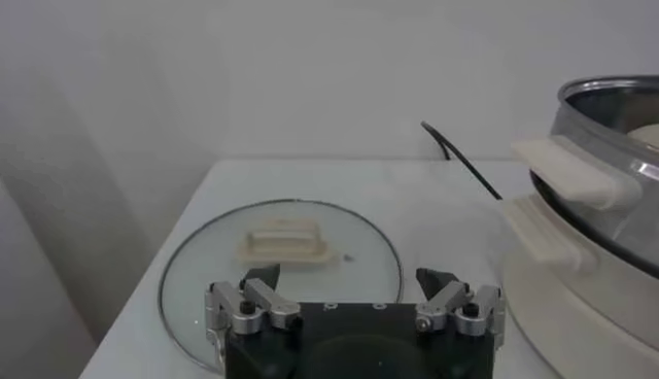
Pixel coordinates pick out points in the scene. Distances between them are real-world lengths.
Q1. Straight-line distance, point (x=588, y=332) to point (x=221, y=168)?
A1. Approximately 0.546 metres.

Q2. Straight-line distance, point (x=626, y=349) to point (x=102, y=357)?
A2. Approximately 0.434 metres.

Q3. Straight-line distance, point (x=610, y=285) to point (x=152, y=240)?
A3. Approximately 0.768 metres.

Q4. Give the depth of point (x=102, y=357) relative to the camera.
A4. Approximately 0.314 metres.

